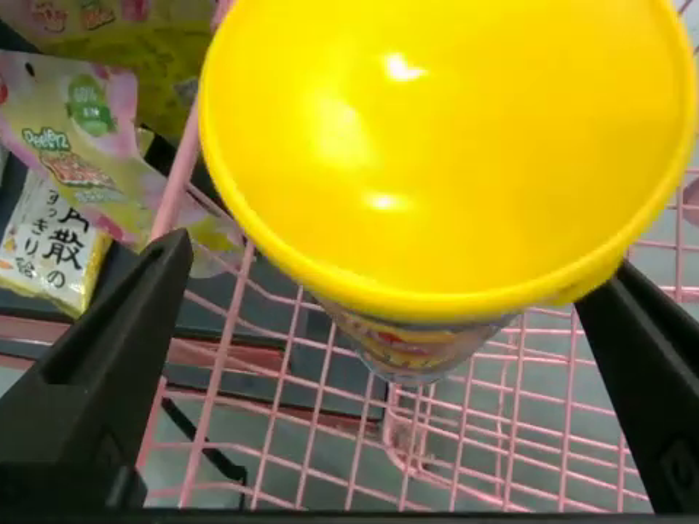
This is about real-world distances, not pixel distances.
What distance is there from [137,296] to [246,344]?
30.5 centimetres

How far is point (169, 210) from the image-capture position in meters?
0.180

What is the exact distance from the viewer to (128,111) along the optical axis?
0.246m

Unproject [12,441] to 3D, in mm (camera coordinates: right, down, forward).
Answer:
(-48, 25, 65)

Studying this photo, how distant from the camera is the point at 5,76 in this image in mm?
286

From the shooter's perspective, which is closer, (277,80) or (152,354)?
(277,80)

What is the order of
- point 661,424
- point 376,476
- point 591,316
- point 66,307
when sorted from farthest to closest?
point 376,476 → point 66,307 → point 591,316 → point 661,424

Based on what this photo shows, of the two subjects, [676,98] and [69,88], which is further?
[69,88]

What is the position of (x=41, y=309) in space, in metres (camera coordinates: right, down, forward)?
(-0.297, 0.046, 0.448)

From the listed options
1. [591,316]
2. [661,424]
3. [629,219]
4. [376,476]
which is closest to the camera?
[629,219]

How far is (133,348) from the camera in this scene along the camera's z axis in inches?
3.46

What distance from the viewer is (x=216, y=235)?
1.169 ft

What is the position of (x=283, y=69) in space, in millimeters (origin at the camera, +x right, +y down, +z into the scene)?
(-10, -30, 74)

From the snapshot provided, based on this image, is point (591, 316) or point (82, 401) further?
point (591, 316)

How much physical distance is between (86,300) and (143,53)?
234 millimetres

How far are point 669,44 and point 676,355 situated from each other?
0.167ft

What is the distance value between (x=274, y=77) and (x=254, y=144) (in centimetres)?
1.2

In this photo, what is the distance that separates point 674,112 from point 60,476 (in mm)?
94

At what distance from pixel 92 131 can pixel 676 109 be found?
0.282m

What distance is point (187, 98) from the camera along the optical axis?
36.1 centimetres

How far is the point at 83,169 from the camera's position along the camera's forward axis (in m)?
0.306

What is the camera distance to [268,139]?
0.233ft

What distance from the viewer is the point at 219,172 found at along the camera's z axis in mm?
65
